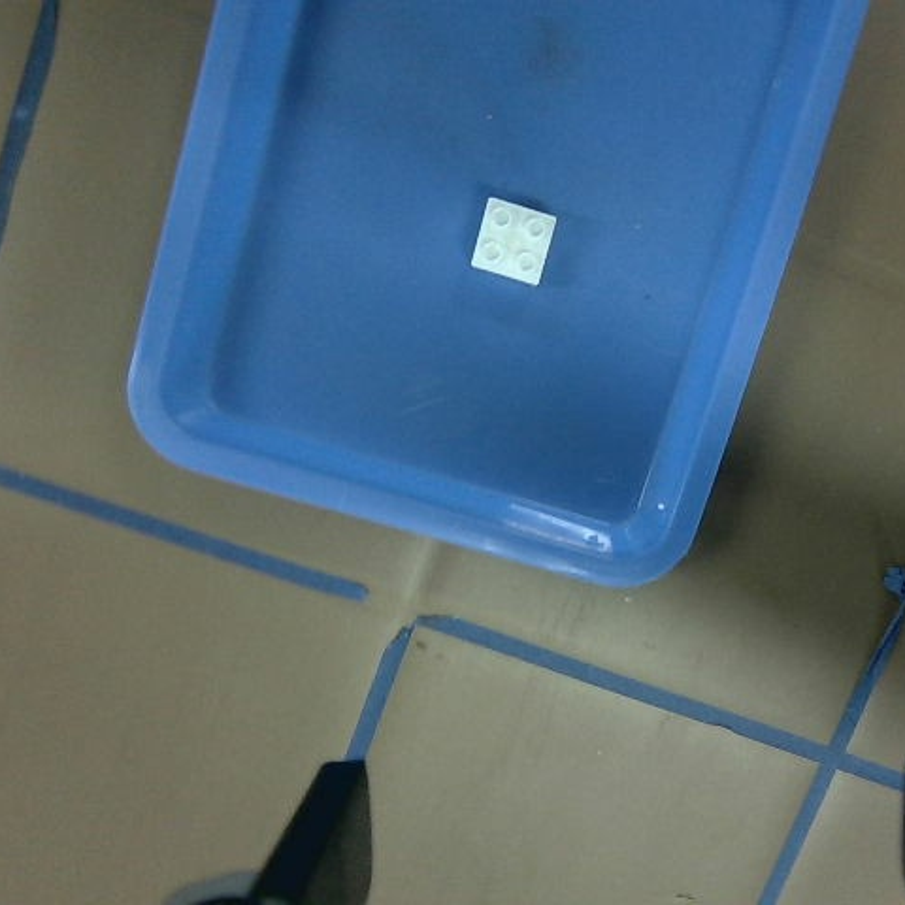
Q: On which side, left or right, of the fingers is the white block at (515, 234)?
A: left
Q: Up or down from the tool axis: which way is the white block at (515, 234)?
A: up
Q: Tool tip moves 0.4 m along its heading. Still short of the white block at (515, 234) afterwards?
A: nope
